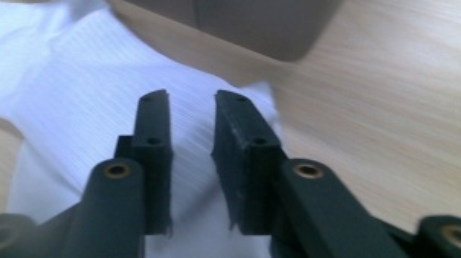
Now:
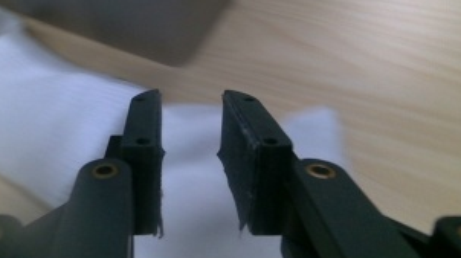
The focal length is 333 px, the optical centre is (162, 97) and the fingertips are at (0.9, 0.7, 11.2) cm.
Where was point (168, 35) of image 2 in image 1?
[289, 24]
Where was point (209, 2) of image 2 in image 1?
out of view
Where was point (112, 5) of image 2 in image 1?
out of view
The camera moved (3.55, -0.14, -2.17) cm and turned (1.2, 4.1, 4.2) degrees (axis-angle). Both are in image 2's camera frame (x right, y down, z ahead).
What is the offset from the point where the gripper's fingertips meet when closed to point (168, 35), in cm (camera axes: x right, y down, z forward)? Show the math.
Same point in image 1: (289, 24)
Lens distortion: small
Corrected for the turn = (289, 24) rotated by (-1.2, -4.1, -4.2) degrees = (257, 25)
Disparity in x = 257 - 168 = 89 px
Pixels from centre = 257 - 162 = 95 px
Depth = (focal length * move right - pixels from centre * move ahead) / disparity = (333 * 3.55 - 95 * (-2.17)) / 89 = (1182.15 - (-206.15)) / 89 = 1388.3 / 89 = 15.6 cm
Right of the camera = (x - centre x) * depth / focal length = (168 - 162) * 15.6 / 333 = 0.3 cm
Down from the camera = (y - centre y) * depth / focal length = (35 - 97) * 15.6 / 333 = -2.9 cm
From the fingertips = (right, down, depth) - fingertips = (0.3, -2.9, 15.6) - (0.9, 0.7, 11.2) = (-0.6, -3.6, 4.4) cm
Between the fingers? no
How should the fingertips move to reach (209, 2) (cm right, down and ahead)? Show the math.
Same point in image 1: out of view, so can't triangulate
Estimated depth ~ 17.4 cm
Right of the camera = (x - centre x) * depth / focal length = (209 - 162) * 17.4 / 333 = 2.5 cm
Down from the camera = (y - centre y) * depth / focal length = (2 - 97) * 17.4 / 333 = -5.0 cm
From the fingertips = (right, down, depth) - fingertips = (2.5, -5.0, 17.4) - (0.9, 0.7, 11.2) = (1.6, -5.7, 6.2) cm
Between the fingers? no
